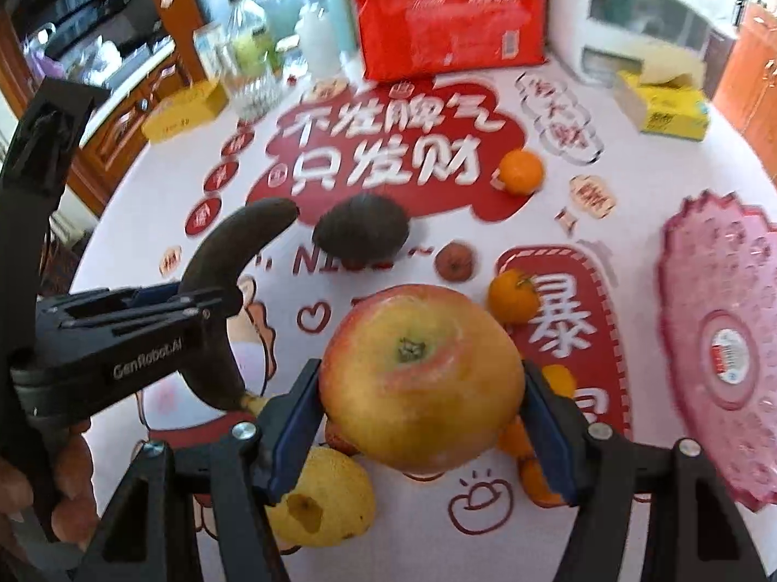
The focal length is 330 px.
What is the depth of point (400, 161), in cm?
34.2
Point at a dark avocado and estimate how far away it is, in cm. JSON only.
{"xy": [361, 228], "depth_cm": 24.4}
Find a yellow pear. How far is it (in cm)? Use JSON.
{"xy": [322, 498], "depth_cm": 14.5}
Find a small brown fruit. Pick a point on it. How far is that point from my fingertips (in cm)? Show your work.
Where the fingertips would meet: pixel (423, 368), depth ≈ 12.9 cm
Small brown fruit: pixel (456, 261), depth ≈ 24.6 cm
Forward = object depth - fingertip depth = 24.6 - 12.9 = 11.7 cm
Right of the fingertips ≈ 2.5 cm
Down from the fingertips ≈ -4.8 cm
Total distance = √(forward² + right² + down²) = √(11.7² + 2.5² + (-4.8)²) = 12.9 cm
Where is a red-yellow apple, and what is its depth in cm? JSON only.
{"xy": [420, 381], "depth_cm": 8.6}
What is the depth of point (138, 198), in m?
0.383
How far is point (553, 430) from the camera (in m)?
0.076
